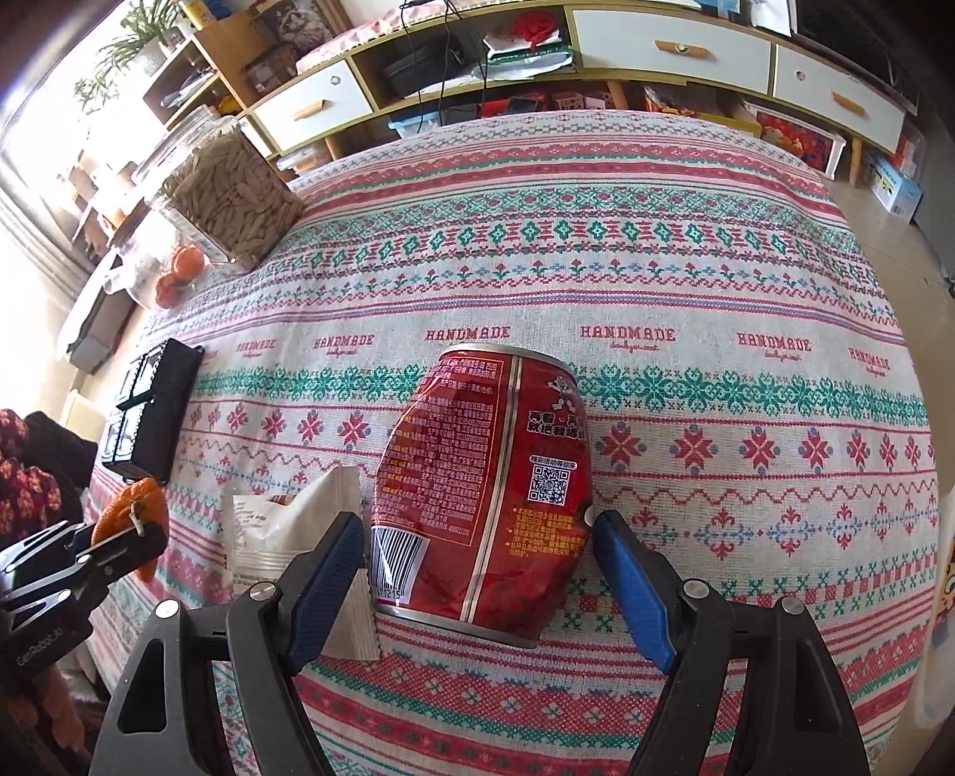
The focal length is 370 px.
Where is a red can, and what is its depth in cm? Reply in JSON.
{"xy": [483, 495], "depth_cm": 10.0}
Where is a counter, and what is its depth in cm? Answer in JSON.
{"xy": [716, 268], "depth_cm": 13.9}
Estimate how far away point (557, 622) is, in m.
0.109
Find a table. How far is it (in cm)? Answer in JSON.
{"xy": [686, 251], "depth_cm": 14.7}
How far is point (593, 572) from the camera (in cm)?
11.2
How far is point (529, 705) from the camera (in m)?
0.098
